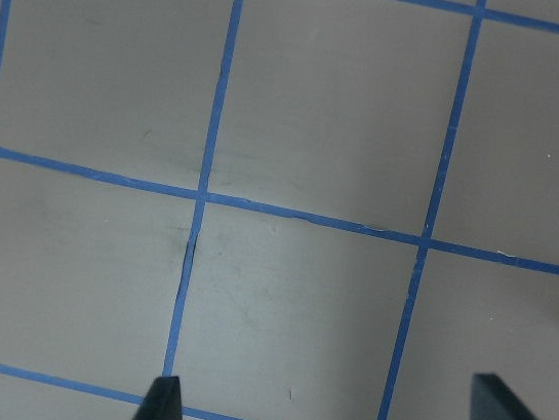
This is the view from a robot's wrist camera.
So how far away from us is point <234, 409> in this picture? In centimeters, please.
Approximately 52.2 cm.
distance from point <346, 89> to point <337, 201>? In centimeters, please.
approx 11.5 cm
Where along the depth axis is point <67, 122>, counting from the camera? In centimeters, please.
Somewhere near 50.5 cm.
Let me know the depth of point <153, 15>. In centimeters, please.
About 49.1 cm.
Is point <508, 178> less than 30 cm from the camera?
no
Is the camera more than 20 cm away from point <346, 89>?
yes
